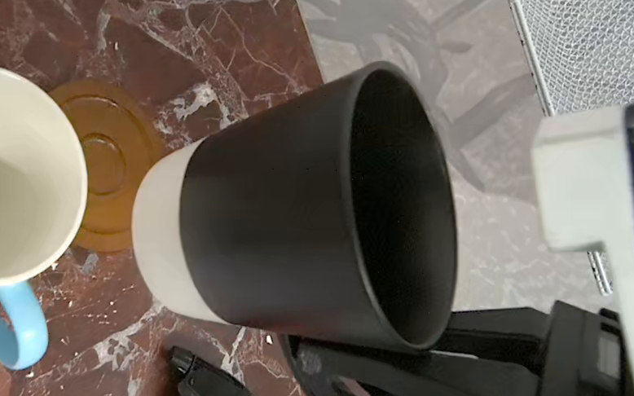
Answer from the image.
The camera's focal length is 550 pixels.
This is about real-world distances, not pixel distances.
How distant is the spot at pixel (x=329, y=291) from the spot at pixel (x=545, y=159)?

Straight line: 2.5 in.

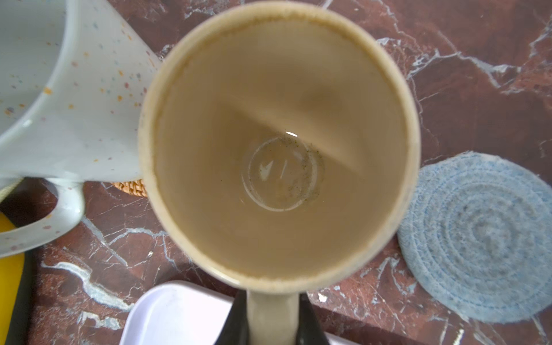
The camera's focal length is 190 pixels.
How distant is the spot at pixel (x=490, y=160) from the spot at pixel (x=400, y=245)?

Straight line: 3.4 in.

